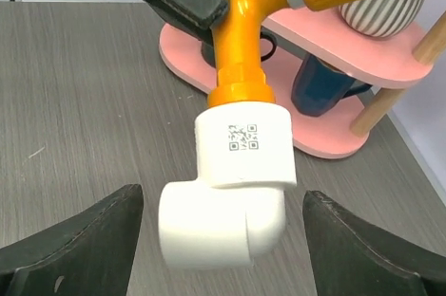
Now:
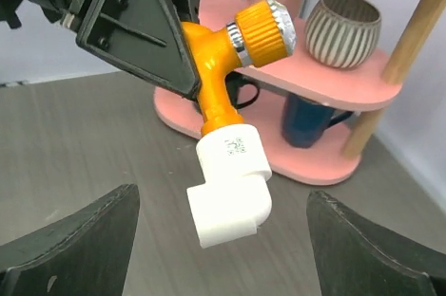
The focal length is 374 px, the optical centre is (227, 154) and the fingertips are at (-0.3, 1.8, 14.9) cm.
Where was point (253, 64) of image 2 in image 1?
[307, 6]
